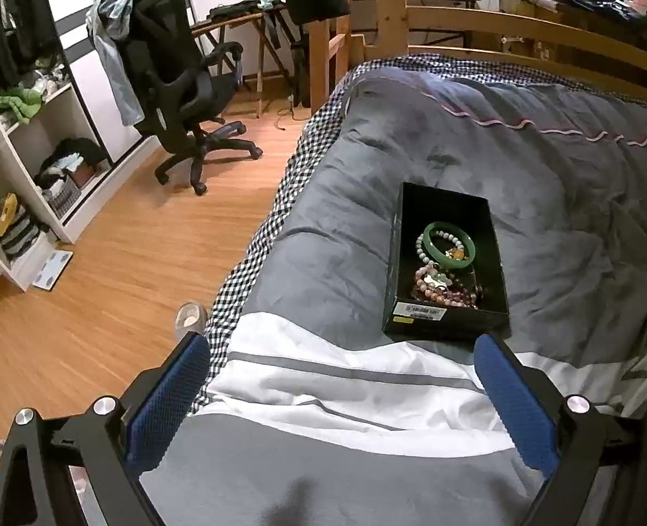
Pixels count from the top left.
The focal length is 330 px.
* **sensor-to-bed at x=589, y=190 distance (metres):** 0.421
